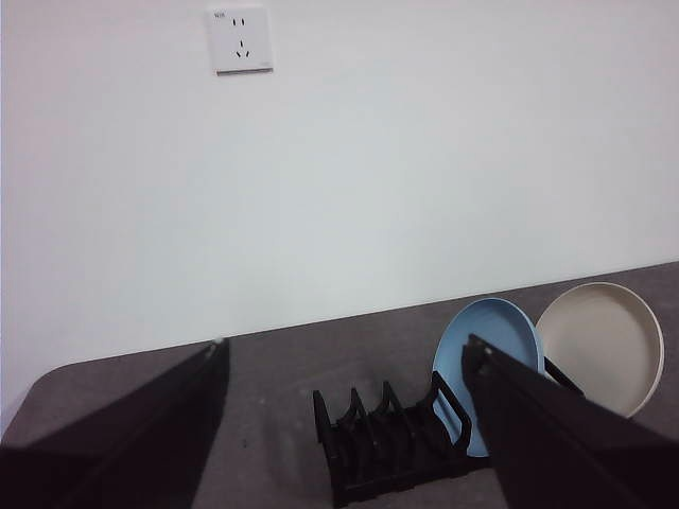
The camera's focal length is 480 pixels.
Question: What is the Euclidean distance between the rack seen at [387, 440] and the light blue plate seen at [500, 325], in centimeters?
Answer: 21 centimeters

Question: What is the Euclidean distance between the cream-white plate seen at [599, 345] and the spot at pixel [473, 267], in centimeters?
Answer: 34 centimeters

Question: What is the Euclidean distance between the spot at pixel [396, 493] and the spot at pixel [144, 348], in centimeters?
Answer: 54 centimeters

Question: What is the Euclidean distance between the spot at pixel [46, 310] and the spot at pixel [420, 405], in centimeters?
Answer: 64 centimeters

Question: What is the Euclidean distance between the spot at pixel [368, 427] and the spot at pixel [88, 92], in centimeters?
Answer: 66 centimeters

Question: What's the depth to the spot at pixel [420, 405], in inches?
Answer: 27 inches

